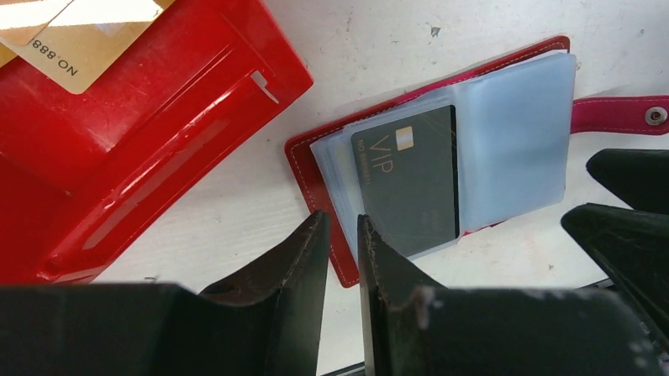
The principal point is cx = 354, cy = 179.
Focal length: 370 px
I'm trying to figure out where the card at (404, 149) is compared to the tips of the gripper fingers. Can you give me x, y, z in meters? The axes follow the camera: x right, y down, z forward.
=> 0.030, -0.031, 0.029
